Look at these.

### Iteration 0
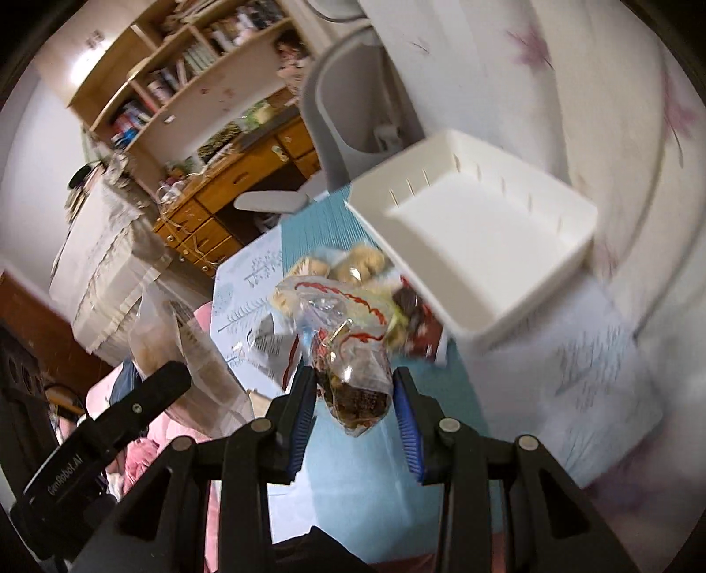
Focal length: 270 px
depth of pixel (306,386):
10.4 cm.

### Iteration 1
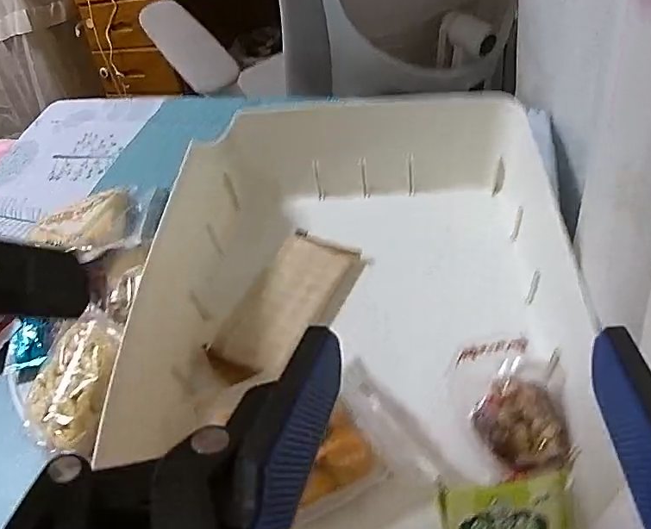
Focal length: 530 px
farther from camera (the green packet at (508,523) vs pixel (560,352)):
Pixel (560,352).
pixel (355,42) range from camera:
54.8 cm.
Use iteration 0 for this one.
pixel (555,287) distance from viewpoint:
26.1 cm.
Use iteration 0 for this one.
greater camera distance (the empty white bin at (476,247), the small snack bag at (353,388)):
The empty white bin.

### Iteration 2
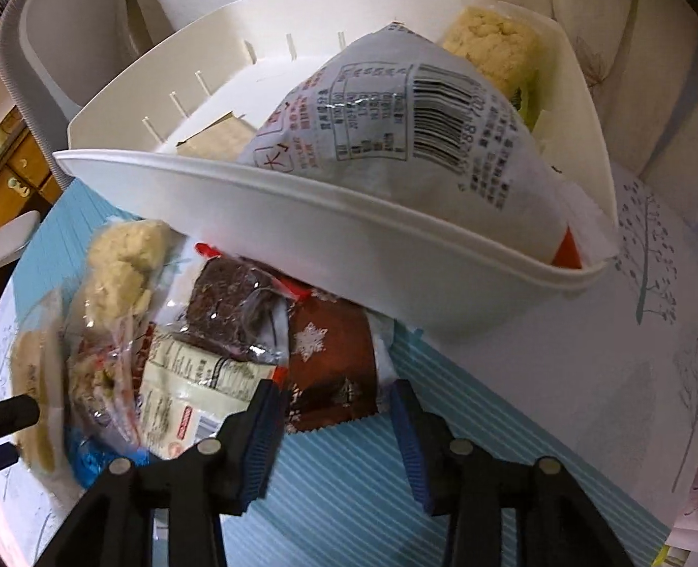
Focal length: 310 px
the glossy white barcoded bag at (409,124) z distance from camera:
6.6 cm.
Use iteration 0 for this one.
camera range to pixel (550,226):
31.6 cm.
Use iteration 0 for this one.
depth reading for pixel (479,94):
30.2 cm.
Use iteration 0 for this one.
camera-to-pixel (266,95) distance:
116.7 cm.
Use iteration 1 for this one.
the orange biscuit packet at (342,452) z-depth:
26.4 cm.
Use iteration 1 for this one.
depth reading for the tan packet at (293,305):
36.6 cm.
